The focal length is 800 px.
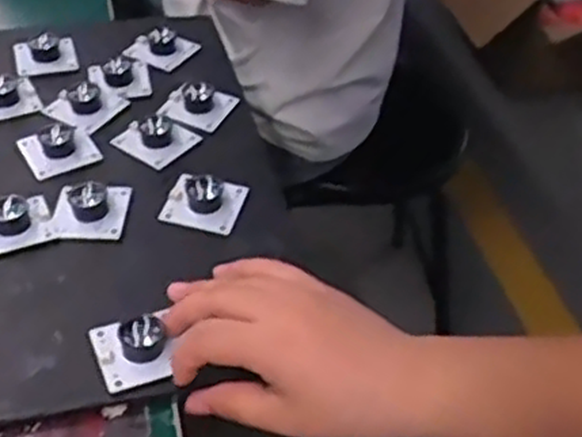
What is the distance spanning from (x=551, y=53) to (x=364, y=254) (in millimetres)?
657

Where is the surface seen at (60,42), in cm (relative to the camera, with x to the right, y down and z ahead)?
(-17.5, -13.3, 60.9)

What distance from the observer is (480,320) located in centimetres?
148.9

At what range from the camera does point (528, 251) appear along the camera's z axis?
147.2cm

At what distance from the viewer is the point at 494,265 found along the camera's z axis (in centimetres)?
144.6

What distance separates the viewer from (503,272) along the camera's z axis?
1446 mm

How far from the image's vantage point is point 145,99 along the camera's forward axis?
0.570 m

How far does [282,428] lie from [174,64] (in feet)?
1.079

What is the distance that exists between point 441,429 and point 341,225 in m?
0.964

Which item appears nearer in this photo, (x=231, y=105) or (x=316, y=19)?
(x=231, y=105)

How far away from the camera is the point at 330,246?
55.34 inches

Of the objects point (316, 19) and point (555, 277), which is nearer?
point (316, 19)

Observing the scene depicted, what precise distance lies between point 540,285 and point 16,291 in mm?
1223

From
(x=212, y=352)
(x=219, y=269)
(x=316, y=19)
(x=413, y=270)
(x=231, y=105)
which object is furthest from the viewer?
(x=413, y=270)

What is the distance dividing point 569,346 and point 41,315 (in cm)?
26.8

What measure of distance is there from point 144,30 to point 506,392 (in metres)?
0.416

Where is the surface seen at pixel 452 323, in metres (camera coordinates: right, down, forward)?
(0.301, 0.196, 1.494)

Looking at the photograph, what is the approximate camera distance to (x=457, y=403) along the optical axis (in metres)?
0.383

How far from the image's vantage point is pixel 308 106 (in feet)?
2.911

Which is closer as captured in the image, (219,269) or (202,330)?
(202,330)

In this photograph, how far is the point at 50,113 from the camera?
21.63 inches

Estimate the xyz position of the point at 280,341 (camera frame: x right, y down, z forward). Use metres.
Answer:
(-0.005, 0.056, 0.365)

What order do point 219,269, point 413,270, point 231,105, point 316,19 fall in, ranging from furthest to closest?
point 413,270 → point 316,19 → point 231,105 → point 219,269
